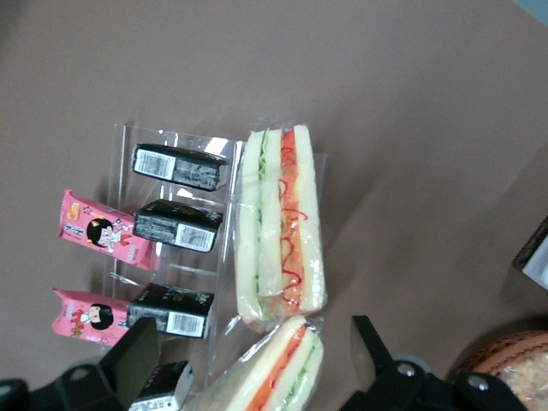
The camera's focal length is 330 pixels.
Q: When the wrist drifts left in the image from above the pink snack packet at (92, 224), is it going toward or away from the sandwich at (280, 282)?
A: away from
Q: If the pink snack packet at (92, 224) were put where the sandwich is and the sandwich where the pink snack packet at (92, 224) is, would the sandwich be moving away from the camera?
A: yes
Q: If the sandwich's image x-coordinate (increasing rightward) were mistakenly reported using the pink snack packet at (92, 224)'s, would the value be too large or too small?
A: too small
